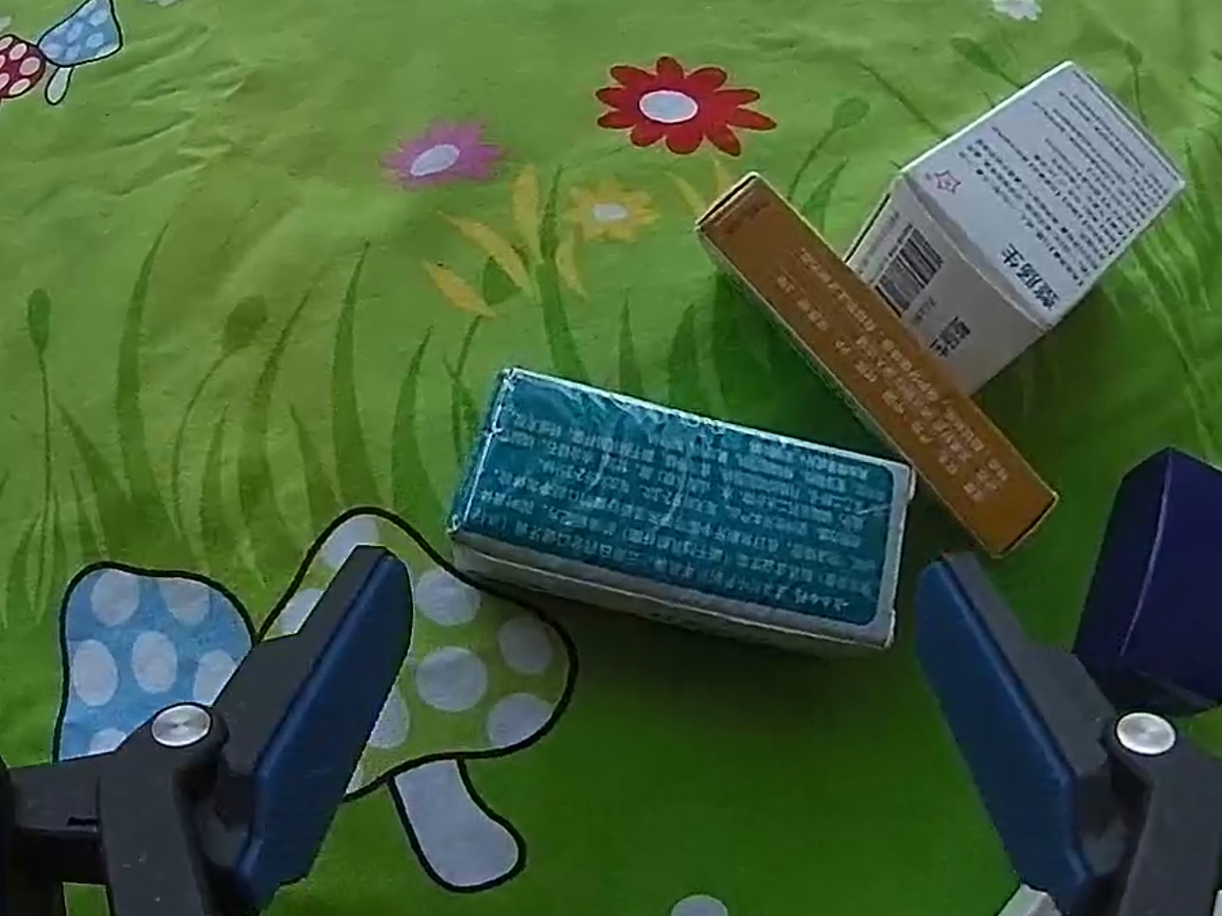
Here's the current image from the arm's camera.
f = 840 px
Please determine how far apart the teal box near (688, 525) and the dark blue block near (1169, 592) are. [centimetres] -> 9.5 centimeters.
i need the depth for the teal box near (688, 525)
[centimetres] -> 12.3 centimeters.
Checking: how far is the orange box near (878, 369) from the white carton near (1027, 226), in centimetres? -> 4.0 centimeters.
What's the minimum gripper opening that fits around the orange box near (878, 369), in centimetres? -> 1.6 centimeters.
